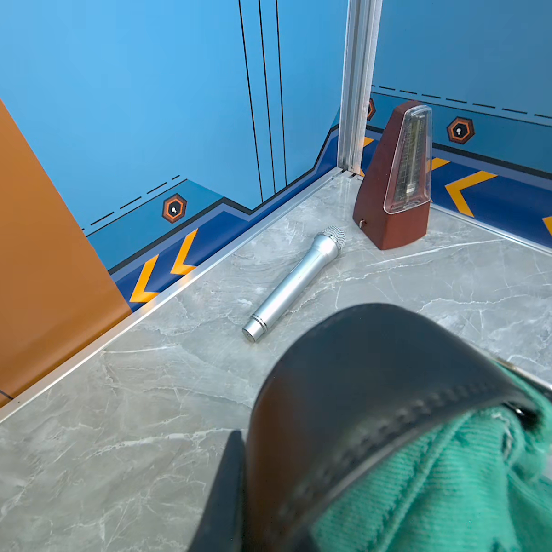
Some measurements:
whats the distance to the silver microphone located at (x=329, y=242) from the gripper fingers
(Unit: cm) Digits only.
44.1
